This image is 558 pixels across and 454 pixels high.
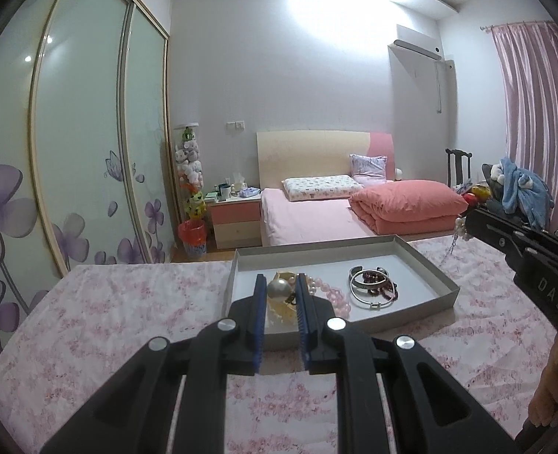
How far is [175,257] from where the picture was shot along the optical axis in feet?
6.25

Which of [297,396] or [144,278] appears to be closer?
[297,396]

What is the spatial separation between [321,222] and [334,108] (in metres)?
1.36

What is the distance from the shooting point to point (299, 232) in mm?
1282

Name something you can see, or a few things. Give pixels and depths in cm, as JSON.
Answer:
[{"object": "pink bed", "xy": [319, 210], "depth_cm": 159.8}, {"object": "pink floral cloth", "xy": [108, 310], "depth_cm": 27.7}, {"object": "large pearl ornament", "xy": [278, 290], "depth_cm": 12.2}, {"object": "red bin", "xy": [193, 236], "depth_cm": 183.3}, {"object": "nightstand", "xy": [235, 221], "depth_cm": 196.1}, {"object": "cream hair clip", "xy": [282, 310], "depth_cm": 26.5}]

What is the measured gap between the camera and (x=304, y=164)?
212.3cm

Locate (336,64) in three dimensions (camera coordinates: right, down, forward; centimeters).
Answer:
(58.9, -166.9, 185.5)

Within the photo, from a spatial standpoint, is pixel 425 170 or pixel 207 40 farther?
pixel 425 170

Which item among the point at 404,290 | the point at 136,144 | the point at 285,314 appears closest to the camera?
the point at 285,314

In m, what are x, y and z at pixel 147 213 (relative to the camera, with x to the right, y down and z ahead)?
(-0.990, -0.102, 1.514)

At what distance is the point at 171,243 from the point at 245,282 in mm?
1856

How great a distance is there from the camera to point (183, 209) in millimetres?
2118

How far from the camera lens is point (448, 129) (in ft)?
7.25

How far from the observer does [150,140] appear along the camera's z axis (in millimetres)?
1537

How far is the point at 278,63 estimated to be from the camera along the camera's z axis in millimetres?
1806

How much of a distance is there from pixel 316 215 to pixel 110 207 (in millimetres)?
1318

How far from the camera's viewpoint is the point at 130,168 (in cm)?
121.9

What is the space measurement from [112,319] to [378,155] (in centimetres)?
247.0
